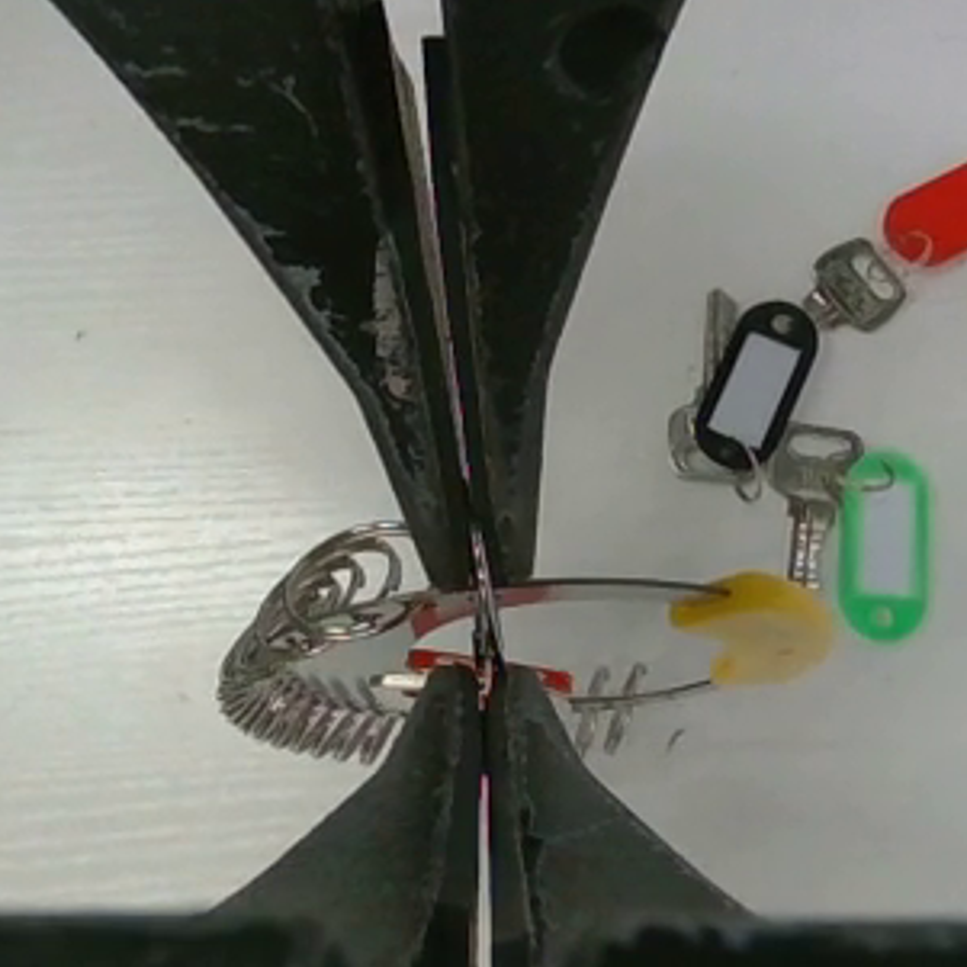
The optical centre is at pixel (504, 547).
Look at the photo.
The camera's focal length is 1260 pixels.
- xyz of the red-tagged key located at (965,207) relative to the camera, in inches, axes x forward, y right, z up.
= 13.1, 4.8, 3.6
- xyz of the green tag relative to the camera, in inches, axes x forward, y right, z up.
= 12.5, 3.8, 0.3
